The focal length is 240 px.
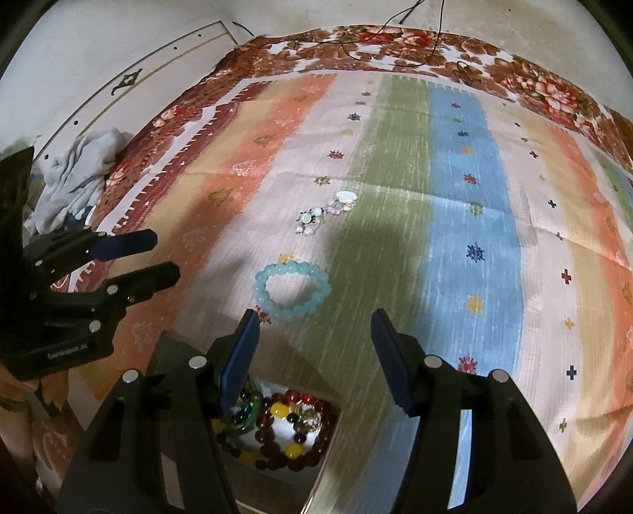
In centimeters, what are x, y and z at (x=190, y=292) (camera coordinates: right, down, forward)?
(-14.0, 4.0, 24.2)

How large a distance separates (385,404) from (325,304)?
105mm

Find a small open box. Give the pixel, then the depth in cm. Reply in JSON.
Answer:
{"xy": [285, 419], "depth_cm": 16.5}

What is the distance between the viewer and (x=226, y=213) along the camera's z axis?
297mm

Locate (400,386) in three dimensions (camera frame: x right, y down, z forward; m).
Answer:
(0.030, 0.046, 0.073)

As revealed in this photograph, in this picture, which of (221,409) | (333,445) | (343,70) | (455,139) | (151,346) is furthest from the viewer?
(343,70)

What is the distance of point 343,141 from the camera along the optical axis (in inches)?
13.33

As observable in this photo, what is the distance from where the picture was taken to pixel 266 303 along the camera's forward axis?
226 millimetres

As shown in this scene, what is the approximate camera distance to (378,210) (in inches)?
10.36

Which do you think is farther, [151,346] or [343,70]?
[343,70]

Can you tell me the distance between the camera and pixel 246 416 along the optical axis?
167 millimetres

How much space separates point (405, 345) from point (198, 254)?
0.26 metres

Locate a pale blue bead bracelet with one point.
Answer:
[293,291]

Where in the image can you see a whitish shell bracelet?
[307, 217]

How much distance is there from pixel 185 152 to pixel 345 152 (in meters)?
0.34

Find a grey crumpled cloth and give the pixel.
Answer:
(75, 174)

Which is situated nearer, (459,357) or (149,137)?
(459,357)

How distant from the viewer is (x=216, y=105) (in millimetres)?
519

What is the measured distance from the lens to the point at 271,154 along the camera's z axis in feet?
1.14

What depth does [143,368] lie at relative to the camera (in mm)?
199

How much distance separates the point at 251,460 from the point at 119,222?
435 mm
